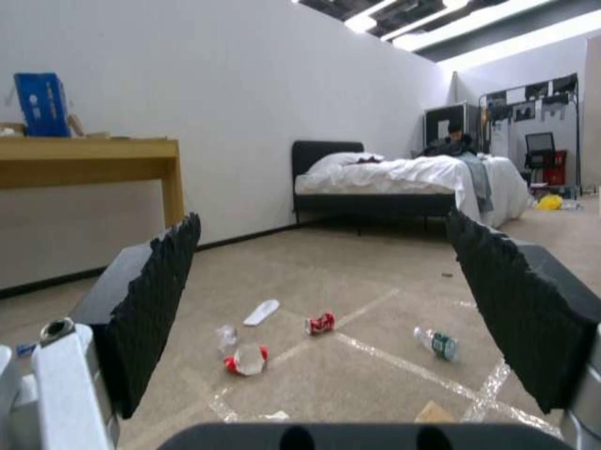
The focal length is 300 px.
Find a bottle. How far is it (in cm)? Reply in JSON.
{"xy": [435, 341], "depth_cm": 105.2}
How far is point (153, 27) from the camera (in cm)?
261.5
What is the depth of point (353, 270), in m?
2.043
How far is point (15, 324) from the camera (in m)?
1.615
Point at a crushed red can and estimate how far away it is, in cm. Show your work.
Location: (324, 324)
Opposite edges: (305, 329), (334, 319)
Size in pixels = sqrt((334 - 305)**2 + (329 - 319)**2) = 31 px
True size ~ 13.1 cm
Depth = focal length * true size / size in pixels = 300 * 13.1 / 31 = 126.8 cm
